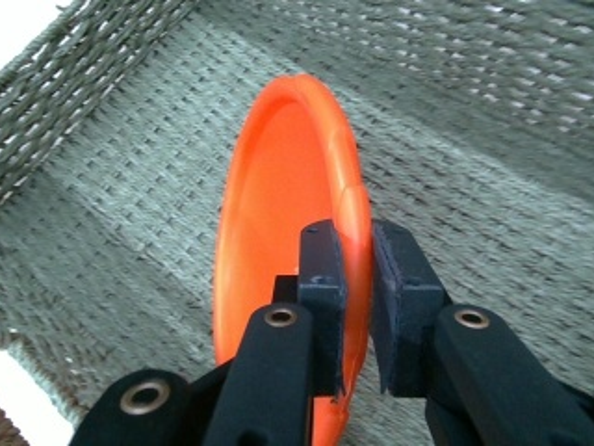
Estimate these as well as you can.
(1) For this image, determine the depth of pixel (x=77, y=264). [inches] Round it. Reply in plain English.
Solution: In this image, the depth of pixel (x=77, y=264) is roughly 11 in.
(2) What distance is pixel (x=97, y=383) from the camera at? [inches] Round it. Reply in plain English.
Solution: The depth of pixel (x=97, y=383) is 8 in.
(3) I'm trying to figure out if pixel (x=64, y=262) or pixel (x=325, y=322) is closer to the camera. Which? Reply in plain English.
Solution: Between pixel (x=64, y=262) and pixel (x=325, y=322), the one closer to the camera is pixel (x=325, y=322).
